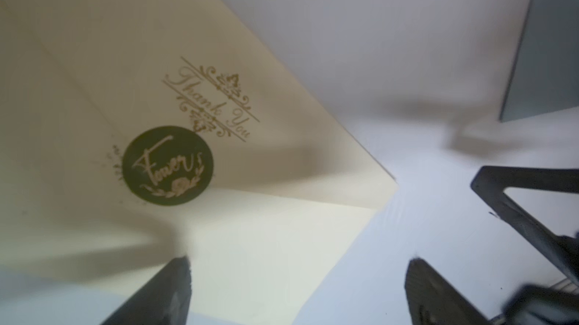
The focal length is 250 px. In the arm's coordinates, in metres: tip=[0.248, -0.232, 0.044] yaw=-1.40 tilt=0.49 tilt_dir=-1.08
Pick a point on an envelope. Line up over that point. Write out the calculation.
Envelope: pixel (97, 48)
Where the gripper would land: (271, 223)
Error right in the image ~ -0.053 m
Error up in the image ~ 0.077 m
Image right, in the arm's axes = (cos(yaw), sin(yaw)) = (cos(-1.40), sin(-1.40)) = (0.170, -0.985)
Image up, in the arm's axes = (-sin(yaw), cos(yaw)) = (0.985, 0.170)
Move = error right * image right + error up * image up = -0.053 * (0.170, -0.985) + 0.077 * (0.985, 0.170) = (0.067, 0.065) m
Goal = tip + move = (0.248, -0.232) + (0.067, 0.065) = (0.315, -0.167) m
Length of the move = sqrt(0.067**2 + 0.065**2) = 0.093 m
Already lined up (within 0.02 m)? 0.093 >= 0.02, so no
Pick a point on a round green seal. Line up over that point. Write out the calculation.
Round green seal: pixel (168, 163)
Where the gripper would land: (271, 223)
Error right in the image ~ -0.039 m
Error up in the image ~ 0.039 m
Image right, in the arm's axes = (cos(yaw), sin(yaw)) = (cos(-1.40), sin(-1.40)) = (0.170, -0.985)
Image up, in the arm's axes = (-sin(yaw), cos(yaw)) = (0.985, 0.170)
Move = error right * image right + error up * image up = -0.039 * (0.170, -0.985) + 0.039 * (0.985, 0.170) = (0.032, 0.045) m
Goal = tip + move = (0.248, -0.232) + (0.032, 0.045) = (0.280, -0.187) m
Length of the move = sqrt(0.032**2 + 0.045**2) = 0.055 m
Already lined up (within 0.02 m)? 0.055 >= 0.02, so no
